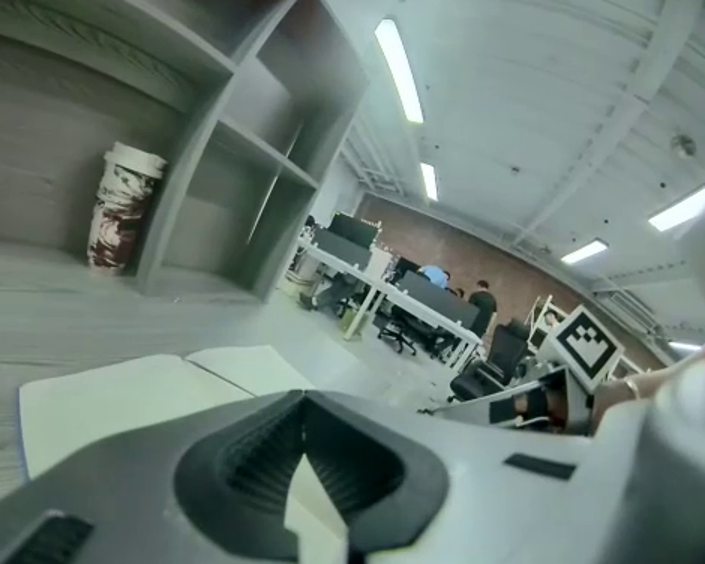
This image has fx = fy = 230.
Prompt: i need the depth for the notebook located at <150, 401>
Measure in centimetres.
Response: 11.9 cm

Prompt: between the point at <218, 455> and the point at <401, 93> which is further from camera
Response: The point at <401, 93>

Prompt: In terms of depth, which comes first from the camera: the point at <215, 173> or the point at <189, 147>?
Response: The point at <189, 147>

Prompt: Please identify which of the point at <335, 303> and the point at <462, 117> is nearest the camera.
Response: The point at <462, 117>

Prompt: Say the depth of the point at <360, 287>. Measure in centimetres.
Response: 308.5 cm

